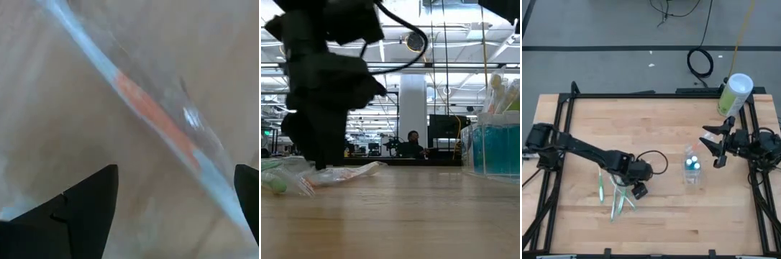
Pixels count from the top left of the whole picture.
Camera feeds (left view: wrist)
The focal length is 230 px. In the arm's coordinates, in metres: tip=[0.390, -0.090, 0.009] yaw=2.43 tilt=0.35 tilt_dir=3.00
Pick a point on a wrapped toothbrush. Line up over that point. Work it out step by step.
Wrapped toothbrush: at (157, 119)
Where the gripper would land: (166, 164)
Offset right in the picture ≈ -0.005 m
Offset up in the picture ≈ 0.024 m
Picture right, in the arm's axes = (cos(yaw), sin(yaw)) = (cos(2.43), sin(2.43)) = (-0.757, 0.653)
Picture up, in the arm's axes = (-sin(yaw), cos(yaw)) = (-0.653, -0.757)
Move = offset right * picture right + offset up * picture up = -0.005 * (-0.757, 0.653) + 0.024 * (-0.653, -0.757) = (-0.012, -0.021) m
Goal = tip + move = (0.390, -0.090) + (-0.012, -0.021) = (0.378, -0.111) m
Distance to move = sqrt((-0.012)^2 + (-0.021)^2) = 0.024 m
Already lined up (within 0.02 m)? 0.024 >= 0.02, so no
